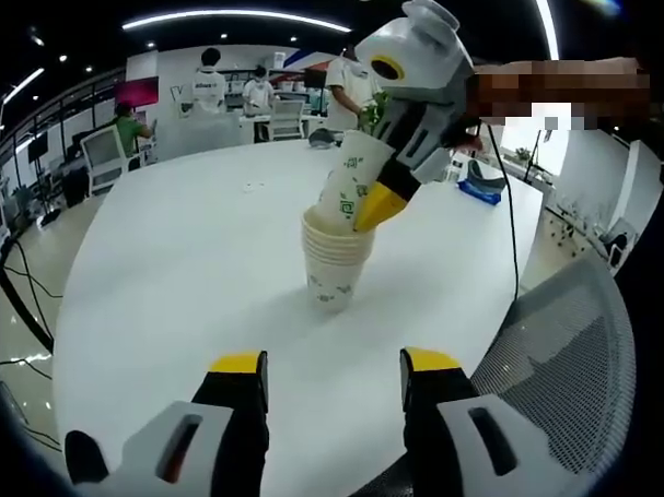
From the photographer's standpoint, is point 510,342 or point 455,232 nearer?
point 510,342

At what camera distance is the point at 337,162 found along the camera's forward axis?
19.4 centimetres

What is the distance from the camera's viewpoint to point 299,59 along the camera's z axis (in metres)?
4.236

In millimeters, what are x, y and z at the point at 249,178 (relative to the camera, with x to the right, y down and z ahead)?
(-240, -204, 628)

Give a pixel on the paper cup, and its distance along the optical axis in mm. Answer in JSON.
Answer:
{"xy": [349, 190], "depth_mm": 189}

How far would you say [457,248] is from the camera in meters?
0.422

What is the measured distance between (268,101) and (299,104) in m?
1.154

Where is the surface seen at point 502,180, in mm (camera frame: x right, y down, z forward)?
(606, -239, 634)

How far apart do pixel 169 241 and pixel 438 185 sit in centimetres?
83.5

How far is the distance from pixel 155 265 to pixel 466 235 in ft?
2.052

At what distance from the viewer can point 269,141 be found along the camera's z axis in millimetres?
2721

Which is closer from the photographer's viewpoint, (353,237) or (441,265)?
(353,237)

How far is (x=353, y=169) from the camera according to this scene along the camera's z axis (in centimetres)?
18.2

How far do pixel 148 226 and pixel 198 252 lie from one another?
0.627ft

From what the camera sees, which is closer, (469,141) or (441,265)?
(469,141)

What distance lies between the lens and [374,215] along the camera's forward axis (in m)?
0.182

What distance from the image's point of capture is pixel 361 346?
23.8cm

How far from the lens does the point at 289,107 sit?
8.631 ft
